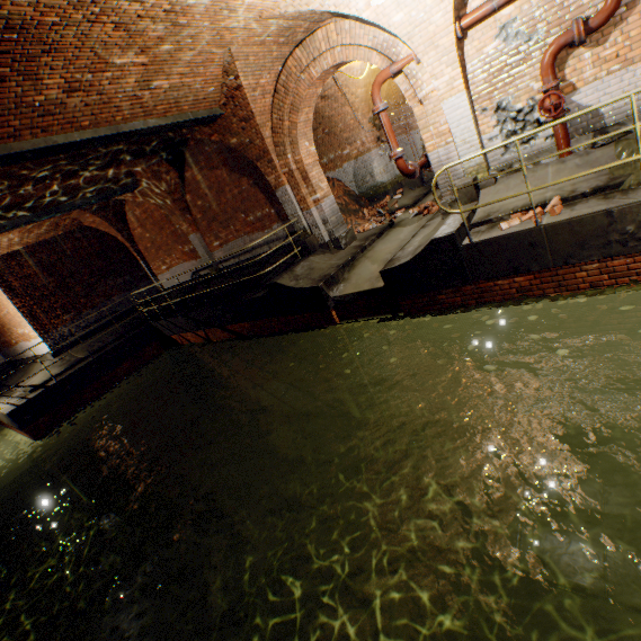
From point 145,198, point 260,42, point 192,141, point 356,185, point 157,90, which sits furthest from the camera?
point 356,185

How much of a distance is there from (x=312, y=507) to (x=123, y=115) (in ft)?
31.8

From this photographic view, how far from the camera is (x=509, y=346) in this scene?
662 cm

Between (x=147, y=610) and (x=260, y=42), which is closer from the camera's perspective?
(x=260, y=42)

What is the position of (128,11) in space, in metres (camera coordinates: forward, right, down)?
(4.49, -2.40, -3.88)

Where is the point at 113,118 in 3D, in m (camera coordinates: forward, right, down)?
(6.53, -3.74, -3.65)

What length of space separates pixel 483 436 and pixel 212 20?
926 cm

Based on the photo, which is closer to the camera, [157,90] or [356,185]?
[157,90]

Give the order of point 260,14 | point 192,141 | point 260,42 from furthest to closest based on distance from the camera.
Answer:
point 192,141 > point 260,42 > point 260,14

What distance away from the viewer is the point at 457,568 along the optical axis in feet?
22.0

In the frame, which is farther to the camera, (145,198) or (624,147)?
(145,198)

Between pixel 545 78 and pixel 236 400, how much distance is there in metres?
13.0

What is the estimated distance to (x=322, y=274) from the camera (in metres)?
8.98

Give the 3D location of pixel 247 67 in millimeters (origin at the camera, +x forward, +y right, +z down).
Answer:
(7447, -1527, -5313)

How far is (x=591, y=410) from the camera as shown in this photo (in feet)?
21.1

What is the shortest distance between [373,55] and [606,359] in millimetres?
7231

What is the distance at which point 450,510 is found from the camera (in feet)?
24.7

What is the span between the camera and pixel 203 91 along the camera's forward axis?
752 cm

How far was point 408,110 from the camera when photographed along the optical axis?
16.1 meters

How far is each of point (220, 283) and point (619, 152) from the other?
38.4 feet

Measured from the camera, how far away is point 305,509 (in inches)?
377

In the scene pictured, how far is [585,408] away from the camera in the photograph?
647 cm

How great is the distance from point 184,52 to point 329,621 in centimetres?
1069
